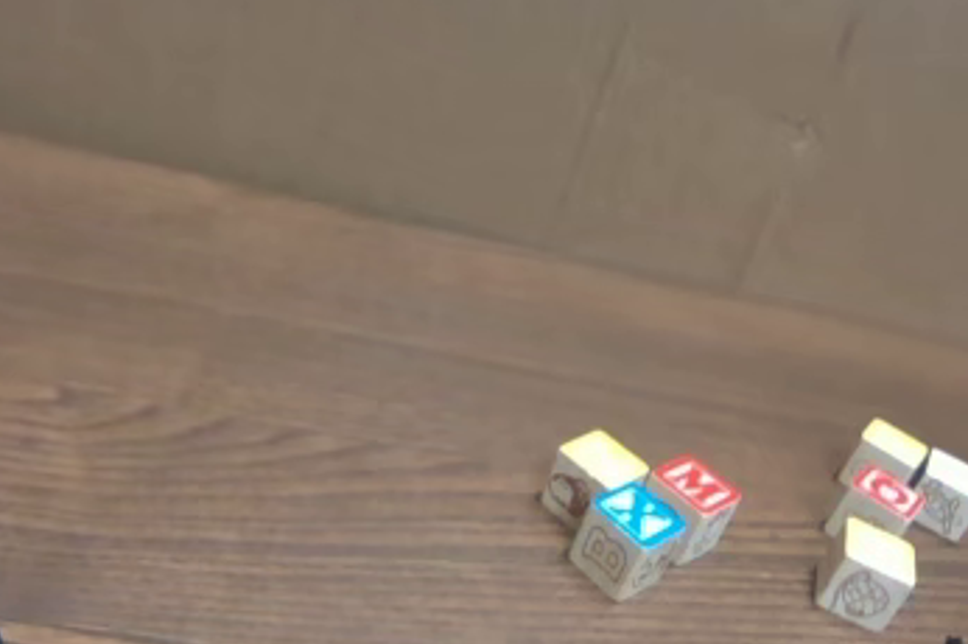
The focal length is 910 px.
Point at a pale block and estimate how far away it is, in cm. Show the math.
Location: (868, 567)
Edge pixels: (848, 617), (886, 533)
Size in the image = √((886 - 848)² + (617 - 533)²) = 92 px
Actual size ≈ 3.9 cm
Depth = focal length × actual size / size in the image = 910 × 3.9 / 92 = 38.6 cm
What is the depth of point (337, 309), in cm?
49.3
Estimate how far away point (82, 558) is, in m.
0.305
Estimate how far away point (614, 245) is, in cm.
64.9
